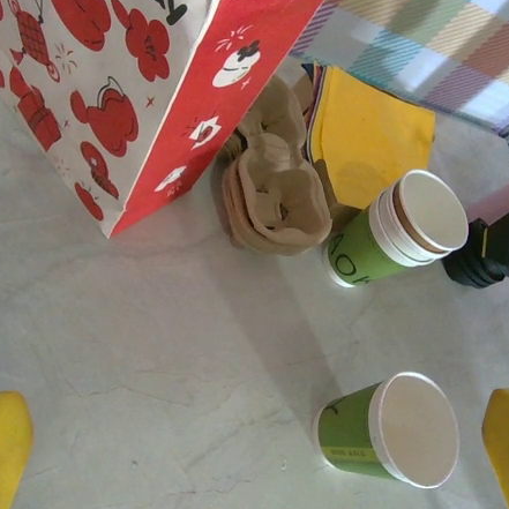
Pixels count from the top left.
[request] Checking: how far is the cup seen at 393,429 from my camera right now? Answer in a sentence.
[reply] The depth of the cup seen at 393,429 is 40.6 cm.
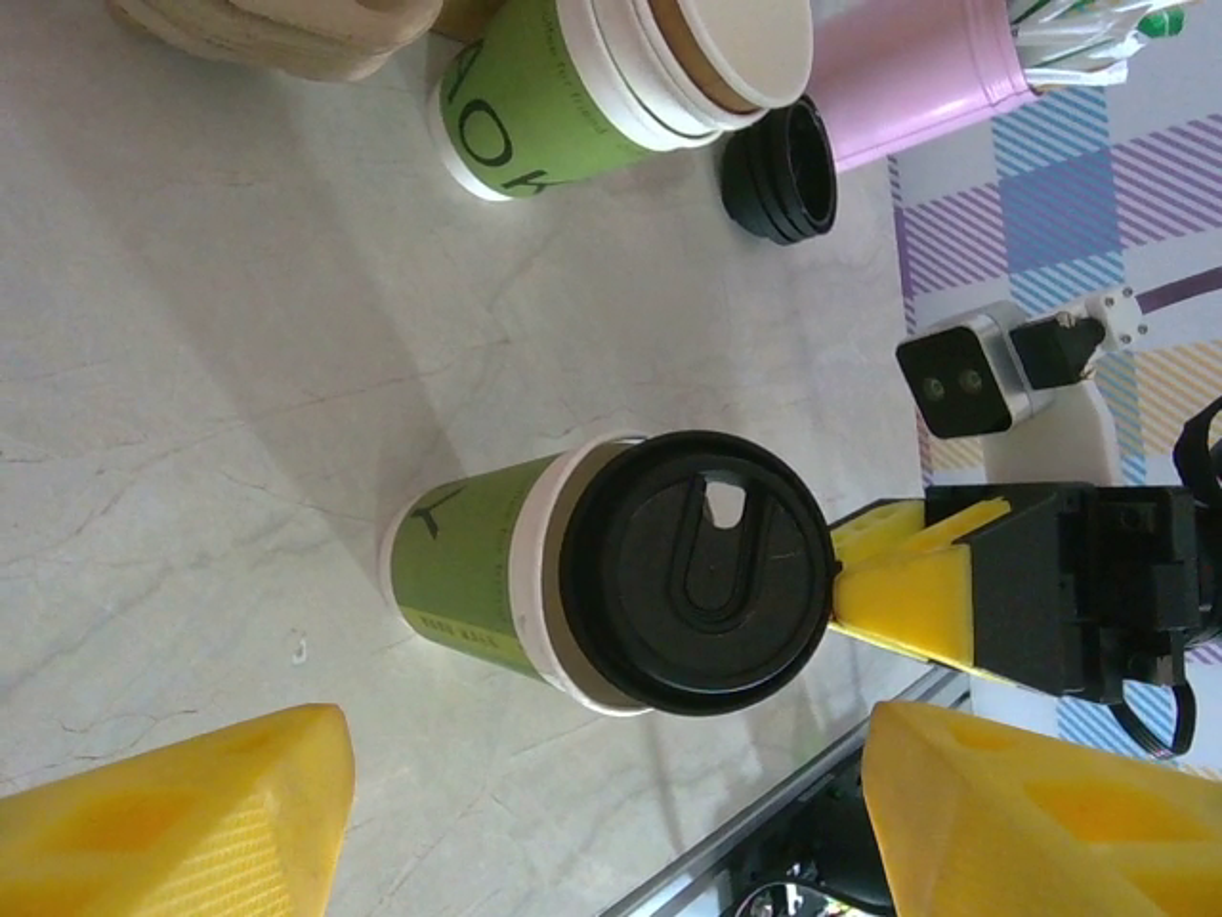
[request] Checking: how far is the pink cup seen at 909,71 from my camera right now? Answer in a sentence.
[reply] The depth of the pink cup seen at 909,71 is 47.7 cm.
